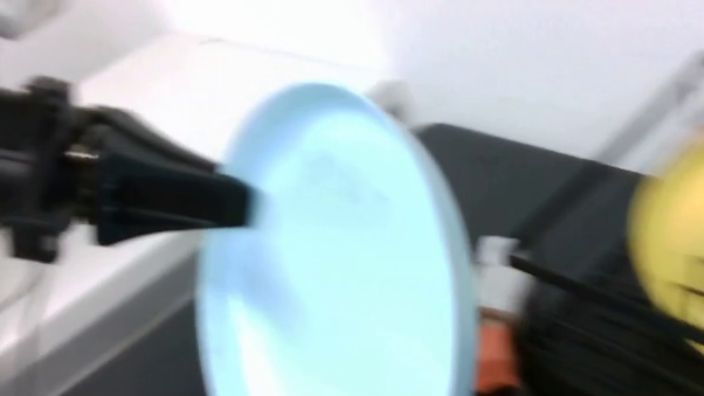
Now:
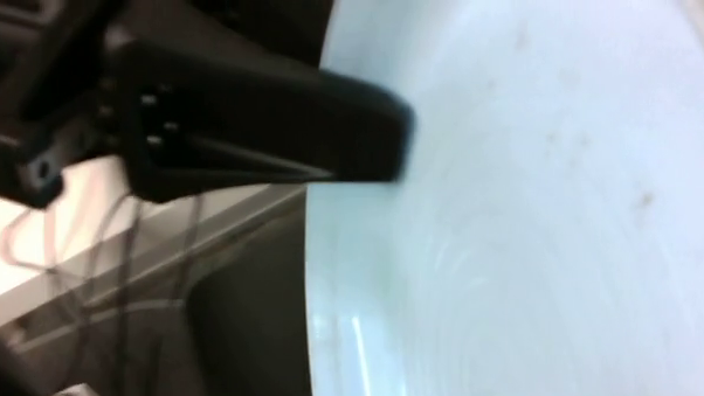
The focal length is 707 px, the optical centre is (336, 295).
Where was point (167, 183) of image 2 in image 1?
moved
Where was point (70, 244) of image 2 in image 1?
out of view
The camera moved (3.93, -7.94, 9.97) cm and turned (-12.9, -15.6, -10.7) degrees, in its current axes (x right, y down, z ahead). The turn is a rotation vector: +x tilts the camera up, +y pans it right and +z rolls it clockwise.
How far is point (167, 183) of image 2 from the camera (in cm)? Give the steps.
Match in image 1: it moved, so can't triangulate
Depth by eye ≈ 18.4 cm
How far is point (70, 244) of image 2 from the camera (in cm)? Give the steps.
Match in image 1: out of view, so can't triangulate
Depth by eye ≈ 72.7 cm
